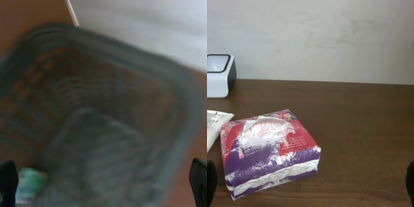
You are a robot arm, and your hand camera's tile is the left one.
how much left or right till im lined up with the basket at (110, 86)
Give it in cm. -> Right: 1.2 cm
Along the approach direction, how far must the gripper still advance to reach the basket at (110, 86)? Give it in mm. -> Roughly 277 mm
